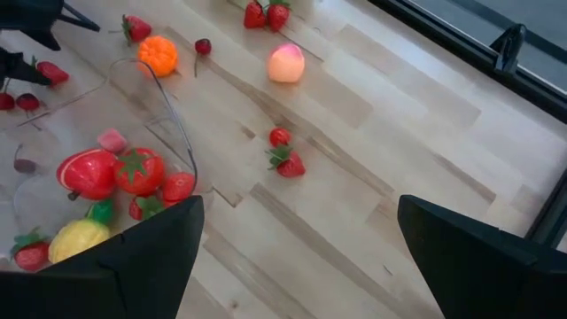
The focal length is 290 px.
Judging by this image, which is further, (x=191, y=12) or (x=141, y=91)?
(x=191, y=12)

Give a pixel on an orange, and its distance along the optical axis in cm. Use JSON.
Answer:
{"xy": [158, 53], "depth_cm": 37.8}

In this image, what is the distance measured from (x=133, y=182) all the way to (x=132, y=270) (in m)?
0.282

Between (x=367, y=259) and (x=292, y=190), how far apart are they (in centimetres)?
11.6

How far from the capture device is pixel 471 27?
1497 mm

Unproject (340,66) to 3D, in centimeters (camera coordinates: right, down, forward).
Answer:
(8.2, -12.9, 40.5)

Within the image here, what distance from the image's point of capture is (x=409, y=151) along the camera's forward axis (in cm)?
36.7

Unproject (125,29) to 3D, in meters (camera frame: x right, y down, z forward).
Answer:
(-0.224, -0.184, 0.409)

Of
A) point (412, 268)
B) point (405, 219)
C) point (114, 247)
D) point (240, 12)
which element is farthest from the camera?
point (240, 12)

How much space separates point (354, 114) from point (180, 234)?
1.095 feet

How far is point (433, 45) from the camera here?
0.411m

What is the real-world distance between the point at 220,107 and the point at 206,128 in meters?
0.035

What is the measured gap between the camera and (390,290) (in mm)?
320

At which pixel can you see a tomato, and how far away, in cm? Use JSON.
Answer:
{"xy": [140, 171], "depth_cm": 31.5}

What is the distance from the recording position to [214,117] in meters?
0.388

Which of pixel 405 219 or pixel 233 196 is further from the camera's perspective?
pixel 233 196

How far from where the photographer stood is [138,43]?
426 millimetres

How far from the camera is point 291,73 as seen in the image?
0.366 meters

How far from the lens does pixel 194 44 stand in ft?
1.387
